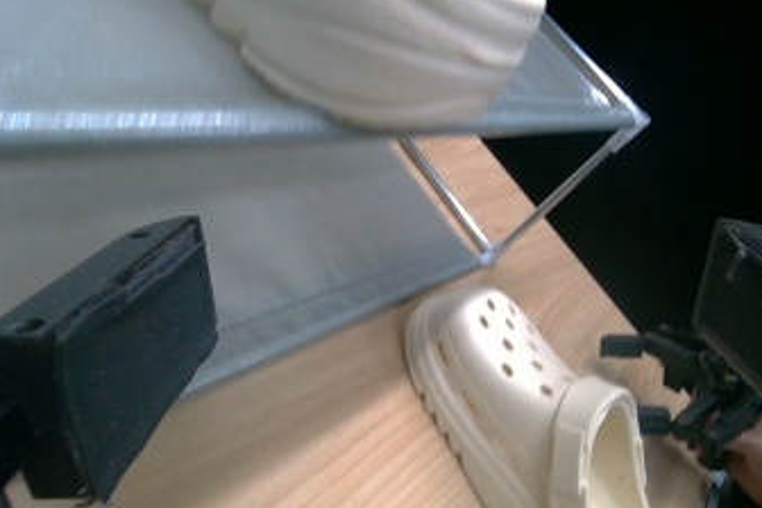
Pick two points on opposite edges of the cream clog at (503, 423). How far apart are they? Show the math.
Actual size ~ 9.9 cm
Endpoints: (457, 450), (585, 377)
Apparent size = sqrt((585 - 457)**2 + (450 - 377)**2) = 147 px
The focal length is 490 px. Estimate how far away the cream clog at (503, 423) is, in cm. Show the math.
Distance from the camera = focal length * actual size / apparent size = 490 * 9.9 / 147 = 33.0 cm
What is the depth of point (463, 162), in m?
0.597
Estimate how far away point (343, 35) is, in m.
0.123
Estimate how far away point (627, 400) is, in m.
0.319
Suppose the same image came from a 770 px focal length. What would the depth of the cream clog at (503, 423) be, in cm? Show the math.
Distance from the camera = focal length * actual size / apparent size = 770 * 9.9 / 147 = 51.9 cm
